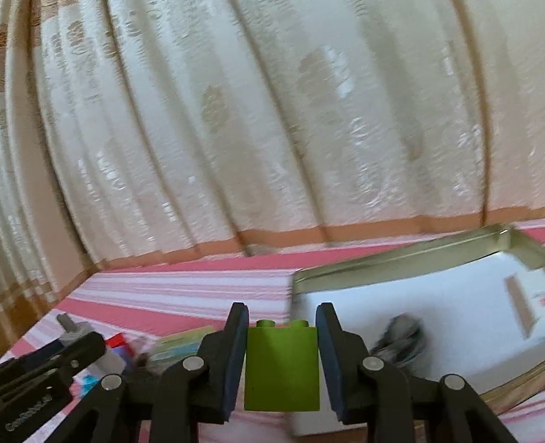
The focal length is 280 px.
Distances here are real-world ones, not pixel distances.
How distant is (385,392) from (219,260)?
470mm

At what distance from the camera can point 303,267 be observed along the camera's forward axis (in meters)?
0.411

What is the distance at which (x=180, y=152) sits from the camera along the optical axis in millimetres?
431

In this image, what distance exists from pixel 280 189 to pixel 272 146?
6.8cm

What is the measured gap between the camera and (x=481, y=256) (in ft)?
0.902

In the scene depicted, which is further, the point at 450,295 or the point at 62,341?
the point at 450,295

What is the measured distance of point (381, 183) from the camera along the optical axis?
38.1cm

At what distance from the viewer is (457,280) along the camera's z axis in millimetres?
262

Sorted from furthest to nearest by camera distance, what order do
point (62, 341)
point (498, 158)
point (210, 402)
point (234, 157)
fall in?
point (234, 157), point (498, 158), point (62, 341), point (210, 402)

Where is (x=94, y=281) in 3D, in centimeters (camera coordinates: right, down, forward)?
(-46.5, 14.7, 59.9)

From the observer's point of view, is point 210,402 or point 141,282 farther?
point 141,282

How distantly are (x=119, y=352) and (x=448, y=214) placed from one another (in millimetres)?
490

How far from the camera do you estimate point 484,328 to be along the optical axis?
18.6cm

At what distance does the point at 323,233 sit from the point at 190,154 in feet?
0.845

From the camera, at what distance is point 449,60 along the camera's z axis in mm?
267

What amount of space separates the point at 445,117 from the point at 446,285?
0.749 ft

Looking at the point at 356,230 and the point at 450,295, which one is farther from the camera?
the point at 356,230

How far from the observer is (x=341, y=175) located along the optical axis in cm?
39.8

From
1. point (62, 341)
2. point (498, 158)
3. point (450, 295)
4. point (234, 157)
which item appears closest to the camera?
point (62, 341)

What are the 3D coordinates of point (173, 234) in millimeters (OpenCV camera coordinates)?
(-197, 25, 525)

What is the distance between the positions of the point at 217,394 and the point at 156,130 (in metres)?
0.448

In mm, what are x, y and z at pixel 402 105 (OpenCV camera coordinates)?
(184, -169, 339)

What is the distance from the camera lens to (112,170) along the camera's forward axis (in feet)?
1.673
